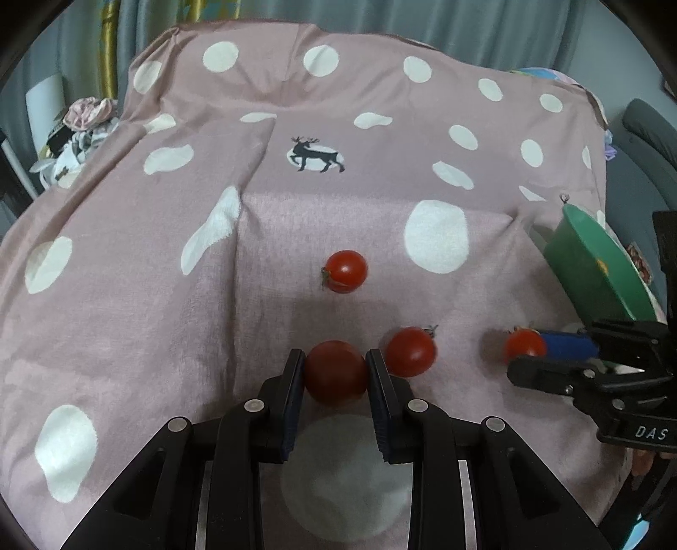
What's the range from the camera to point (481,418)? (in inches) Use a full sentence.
The scene depth at point (481,418) is 5.1 inches.
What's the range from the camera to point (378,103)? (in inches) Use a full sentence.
The scene depth at point (378,103) is 15.7 inches.
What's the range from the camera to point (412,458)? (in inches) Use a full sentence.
The scene depth at point (412,458) is 2.6 inches.
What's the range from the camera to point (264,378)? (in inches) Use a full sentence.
The scene depth at point (264,378) is 5.0 inches.
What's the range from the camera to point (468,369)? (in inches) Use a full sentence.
The scene depth at point (468,369) is 5.9 inches.
